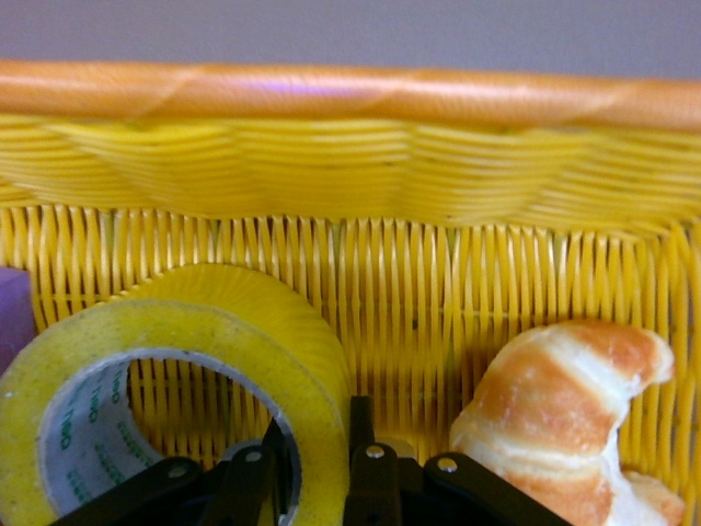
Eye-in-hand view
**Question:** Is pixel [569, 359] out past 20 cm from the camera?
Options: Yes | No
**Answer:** No

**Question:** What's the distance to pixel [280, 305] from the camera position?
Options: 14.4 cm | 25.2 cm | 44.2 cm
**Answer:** 14.4 cm

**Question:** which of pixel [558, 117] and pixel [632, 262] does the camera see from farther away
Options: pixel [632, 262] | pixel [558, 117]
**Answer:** pixel [632, 262]

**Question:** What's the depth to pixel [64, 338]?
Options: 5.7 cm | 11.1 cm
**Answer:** 11.1 cm

